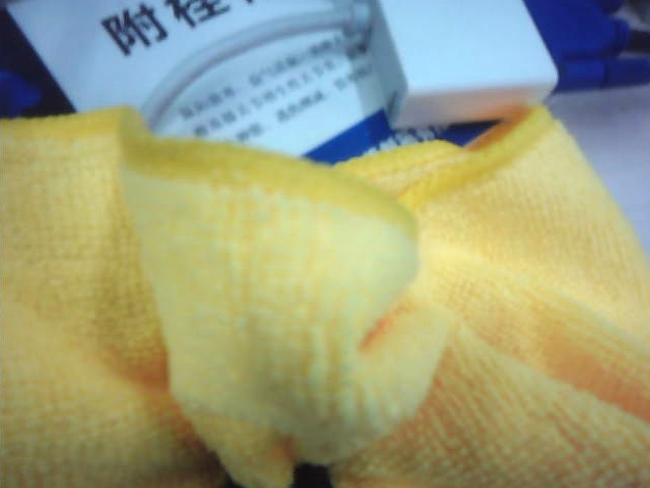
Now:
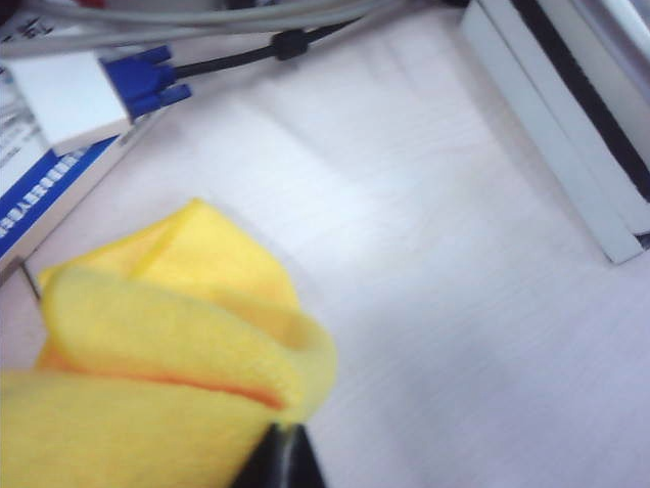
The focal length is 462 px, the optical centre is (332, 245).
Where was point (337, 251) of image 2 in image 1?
out of view
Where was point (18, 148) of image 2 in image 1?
[324, 96]
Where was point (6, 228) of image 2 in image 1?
hidden
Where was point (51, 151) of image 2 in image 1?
[383, 114]
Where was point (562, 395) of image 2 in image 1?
out of view
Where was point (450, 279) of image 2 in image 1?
out of view
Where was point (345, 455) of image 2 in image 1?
out of view
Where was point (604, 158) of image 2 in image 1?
out of view
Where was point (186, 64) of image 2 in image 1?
[649, 29]
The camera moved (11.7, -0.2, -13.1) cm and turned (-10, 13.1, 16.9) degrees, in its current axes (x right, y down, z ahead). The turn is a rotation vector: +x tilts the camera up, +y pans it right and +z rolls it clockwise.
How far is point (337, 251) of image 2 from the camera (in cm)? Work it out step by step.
Match in image 1: out of view, so can't triangulate
Depth ≈ 28.3 cm
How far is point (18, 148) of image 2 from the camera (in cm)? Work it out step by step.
Match in image 1: (324, 96)
Lens distortion: small
Corrected for the turn = (324, 96) rotated by (10, -13.1, -16.9) degrees = (150, 19)
Disparity in x = 150 - 18 = 132 px
Pixels from centre = 150 - 332 = -182 px
Depth = (focal length * move right - pixels from centre * move ahead) / disparity = (462 * 11.7 - (-182) * (-13.1)) / 132 = (5405.4 - 2384.2) / 132 = 3021.2 / 132 = 22.9 cm
